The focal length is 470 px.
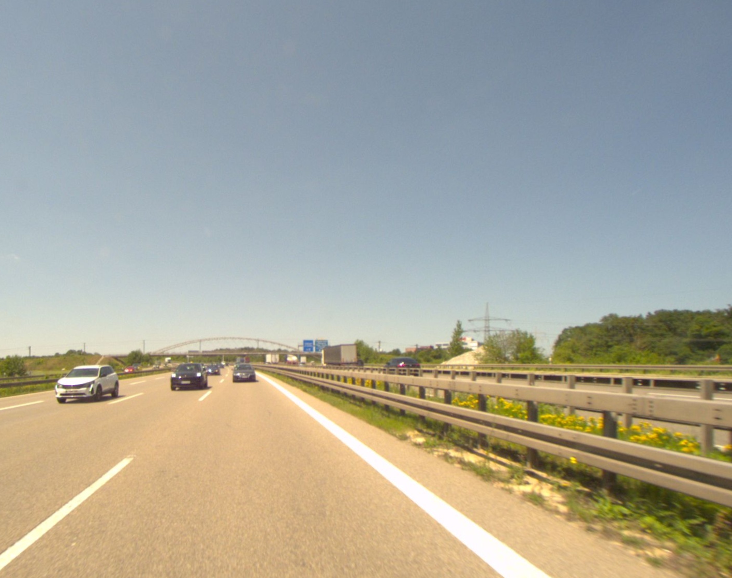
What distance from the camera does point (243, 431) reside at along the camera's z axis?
1052 cm

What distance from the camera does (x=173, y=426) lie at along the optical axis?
1114 centimetres

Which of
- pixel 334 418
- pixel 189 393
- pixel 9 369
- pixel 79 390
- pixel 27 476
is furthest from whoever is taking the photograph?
pixel 9 369

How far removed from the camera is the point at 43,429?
1062 cm

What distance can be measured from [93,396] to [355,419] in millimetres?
12473

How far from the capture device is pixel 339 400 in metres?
17.6

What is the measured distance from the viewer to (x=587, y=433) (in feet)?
29.4

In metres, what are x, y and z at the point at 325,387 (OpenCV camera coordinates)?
(-1.87, 4.20, 20.30)

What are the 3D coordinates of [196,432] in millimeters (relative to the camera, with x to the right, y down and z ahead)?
(-4005, 3323, 10226)

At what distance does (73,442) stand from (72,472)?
310cm

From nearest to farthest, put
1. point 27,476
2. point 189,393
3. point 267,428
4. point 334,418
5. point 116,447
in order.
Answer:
point 27,476 → point 116,447 → point 267,428 → point 334,418 → point 189,393

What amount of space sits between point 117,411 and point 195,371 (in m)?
11.5

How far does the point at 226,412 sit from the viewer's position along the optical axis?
1448cm

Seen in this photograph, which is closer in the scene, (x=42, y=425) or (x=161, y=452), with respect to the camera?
(x=161, y=452)

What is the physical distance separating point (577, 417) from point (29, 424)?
44.6 ft

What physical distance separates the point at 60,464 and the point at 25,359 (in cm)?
6904

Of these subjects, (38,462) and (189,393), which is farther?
(189,393)

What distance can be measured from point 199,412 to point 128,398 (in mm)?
8555

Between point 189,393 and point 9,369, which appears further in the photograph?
point 9,369

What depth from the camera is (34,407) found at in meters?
16.5

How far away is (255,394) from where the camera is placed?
22105mm

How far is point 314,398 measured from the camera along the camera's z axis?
19273 millimetres

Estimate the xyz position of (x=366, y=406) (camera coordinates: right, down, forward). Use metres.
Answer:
(-0.12, 3.79, 15.39)
